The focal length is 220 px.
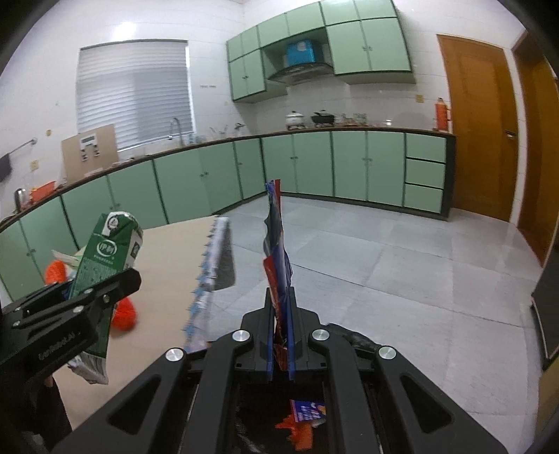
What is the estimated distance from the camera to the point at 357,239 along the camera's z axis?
56.35 inches

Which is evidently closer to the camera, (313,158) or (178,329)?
(178,329)

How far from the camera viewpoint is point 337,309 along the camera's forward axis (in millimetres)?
878

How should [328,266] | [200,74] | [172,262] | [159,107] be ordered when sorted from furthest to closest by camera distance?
[200,74] > [159,107] > [328,266] > [172,262]

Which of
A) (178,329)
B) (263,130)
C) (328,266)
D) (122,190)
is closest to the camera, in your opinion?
(178,329)

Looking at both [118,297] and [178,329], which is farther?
[178,329]

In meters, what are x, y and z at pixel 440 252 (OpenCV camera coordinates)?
(1.060, 0.153, 1.125)

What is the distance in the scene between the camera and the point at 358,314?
0.831m

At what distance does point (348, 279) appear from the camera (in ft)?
3.462

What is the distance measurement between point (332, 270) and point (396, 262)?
40.1 cm

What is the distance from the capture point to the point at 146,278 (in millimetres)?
336

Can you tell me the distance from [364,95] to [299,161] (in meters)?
1.126

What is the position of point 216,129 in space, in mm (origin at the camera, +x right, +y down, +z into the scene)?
(-823, -1292, 2540)

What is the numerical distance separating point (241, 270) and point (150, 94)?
217.7 cm

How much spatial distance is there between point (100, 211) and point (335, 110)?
8.643 feet

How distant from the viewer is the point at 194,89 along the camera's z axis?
7.034 ft

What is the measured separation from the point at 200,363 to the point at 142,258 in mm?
444

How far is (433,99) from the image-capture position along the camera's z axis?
152.3cm

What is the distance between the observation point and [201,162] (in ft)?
6.308

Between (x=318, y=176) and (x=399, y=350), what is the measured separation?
6.205 feet

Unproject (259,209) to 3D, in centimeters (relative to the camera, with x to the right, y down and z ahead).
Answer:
(-21.2, -18.3, 224.2)

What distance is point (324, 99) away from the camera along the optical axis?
2.301m

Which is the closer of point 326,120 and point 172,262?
point 172,262
